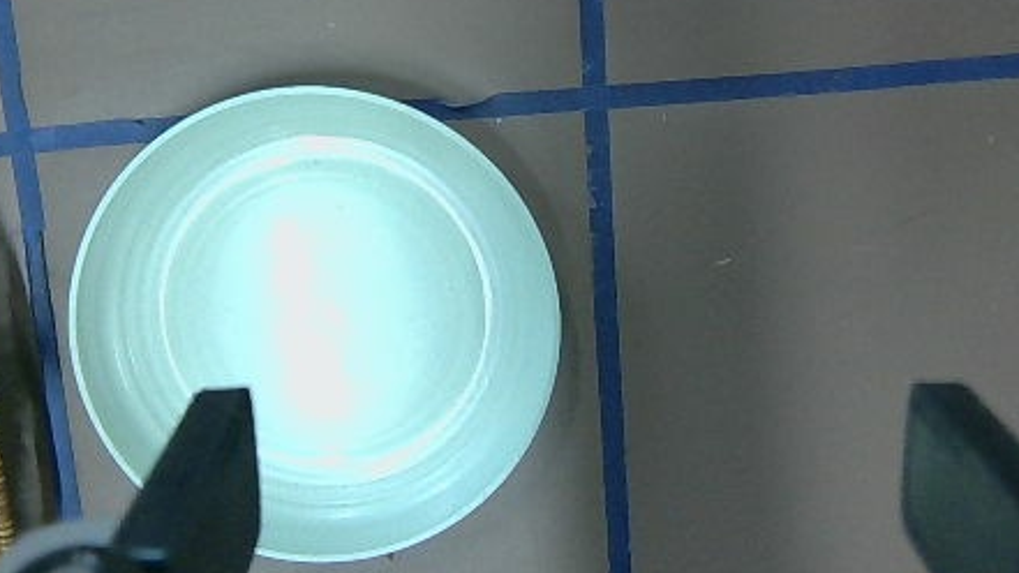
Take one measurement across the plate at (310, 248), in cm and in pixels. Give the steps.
Physical size ≈ 19.6 cm
Opposite edges: (104, 199), (531, 440)
Apparent size = √((531 − 104)² + (440 − 199)²) = 490 px
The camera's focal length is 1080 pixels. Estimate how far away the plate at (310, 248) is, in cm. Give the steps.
Depth = focal length × physical size / apparent size = 1080 × 19.6 / 490 = 43.2 cm
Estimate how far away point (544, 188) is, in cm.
44.9
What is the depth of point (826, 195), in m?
0.45
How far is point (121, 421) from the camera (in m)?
0.44
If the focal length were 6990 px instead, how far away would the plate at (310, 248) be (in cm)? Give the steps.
Depth = focal length × physical size / apparent size = 6990 × 19.6 / 490 = 279.6 cm
